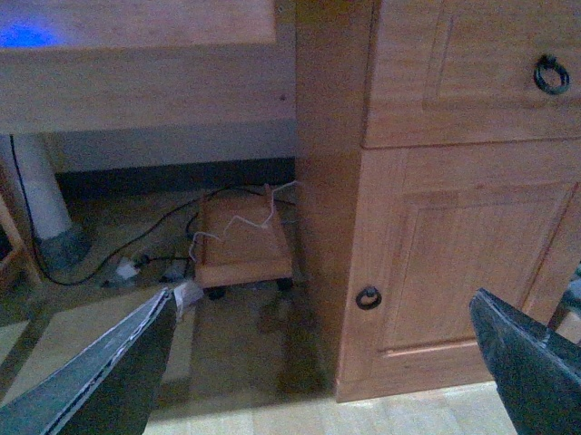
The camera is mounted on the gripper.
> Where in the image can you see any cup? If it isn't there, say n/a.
n/a
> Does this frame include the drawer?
Yes.
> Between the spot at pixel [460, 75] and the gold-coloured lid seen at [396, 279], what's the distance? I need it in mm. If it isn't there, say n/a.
n/a
